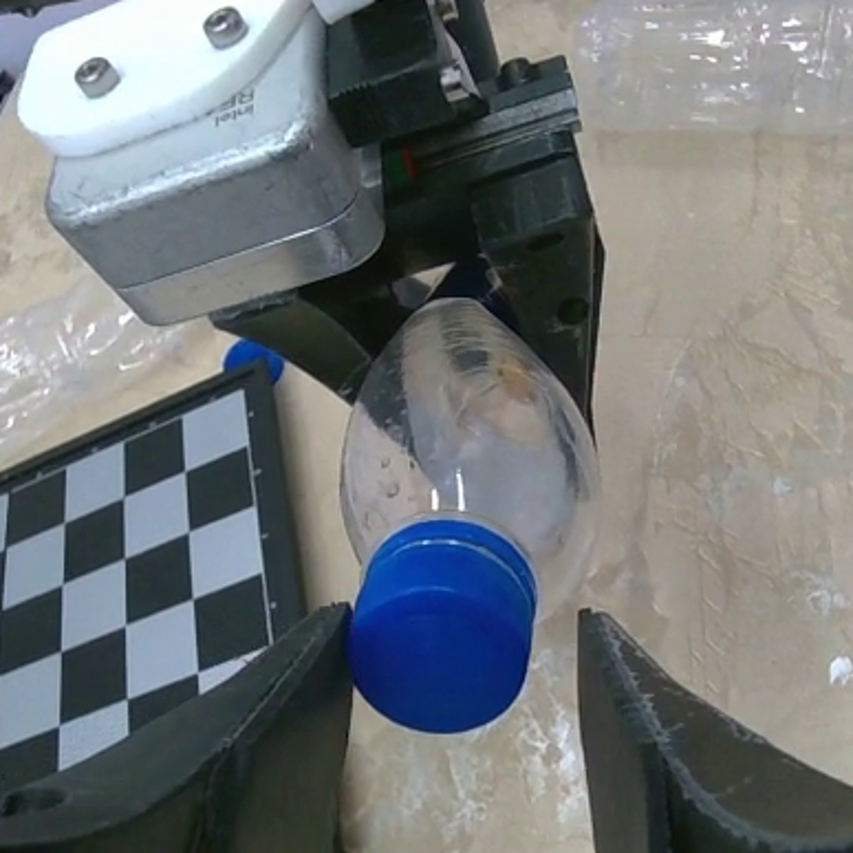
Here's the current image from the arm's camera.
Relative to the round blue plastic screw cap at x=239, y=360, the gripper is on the right.
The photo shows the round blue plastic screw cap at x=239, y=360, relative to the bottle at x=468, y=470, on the left.
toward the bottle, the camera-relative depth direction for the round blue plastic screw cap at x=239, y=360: closer
